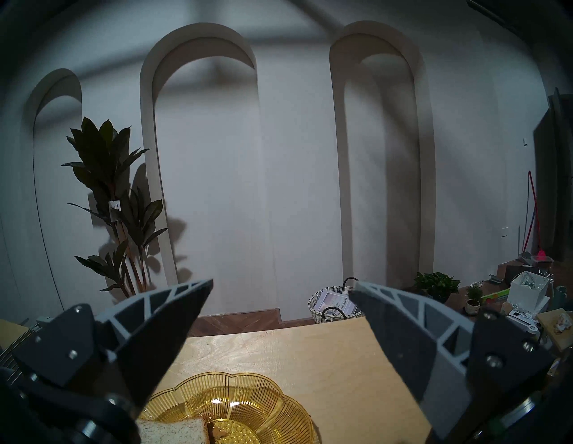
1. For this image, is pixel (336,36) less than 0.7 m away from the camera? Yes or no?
No
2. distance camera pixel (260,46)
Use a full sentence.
The camera is separated from pixel (260,46) by 1.30 m.
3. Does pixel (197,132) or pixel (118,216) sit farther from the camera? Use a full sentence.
Ranking pixel (197,132) and pixel (118,216) by depth, the farther comes out as pixel (197,132).
